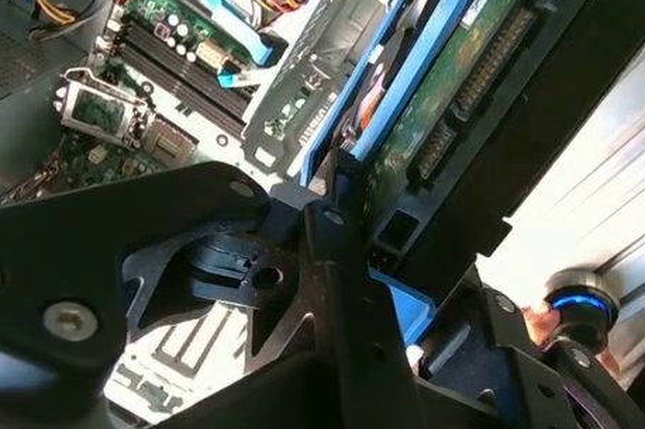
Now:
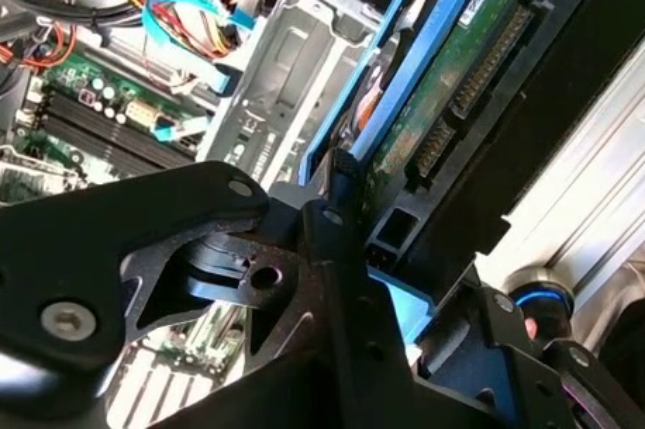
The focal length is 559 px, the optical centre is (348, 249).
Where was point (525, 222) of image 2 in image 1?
[580, 224]
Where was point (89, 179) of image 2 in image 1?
[157, 110]
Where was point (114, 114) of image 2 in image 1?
[185, 52]
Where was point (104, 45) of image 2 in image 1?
out of view
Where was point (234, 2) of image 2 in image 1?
out of view
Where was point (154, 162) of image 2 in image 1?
[218, 103]
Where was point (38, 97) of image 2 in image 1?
[117, 26]
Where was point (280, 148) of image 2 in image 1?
hidden
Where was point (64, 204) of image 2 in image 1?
on the gripper
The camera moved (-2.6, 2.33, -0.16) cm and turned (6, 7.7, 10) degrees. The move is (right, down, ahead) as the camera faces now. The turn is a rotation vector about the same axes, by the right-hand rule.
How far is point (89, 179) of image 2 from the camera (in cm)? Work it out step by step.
In image 1: (157, 110)
Lens distortion: small
With the camera's turn undone = (157, 110) rotated by (-6, -7.7, -10) degrees = (56, 207)
Parallax in x = 56 - 89 = -33 px
Pixels from centre = 56 - 348 = -292 px
Depth = (focal length × move right - pixels from centre × move ahead) / parallax = (559 × (-2.6) - (-292) × (-0.16)) / (-33) = (-1453.4 - 46.72) / (-33) = -1500.12 / (-33) = 45.5 cm
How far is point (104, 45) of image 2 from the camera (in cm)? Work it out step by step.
In image 1: out of view, so can't triangulate
Depth by eye ≈ 41.5 cm
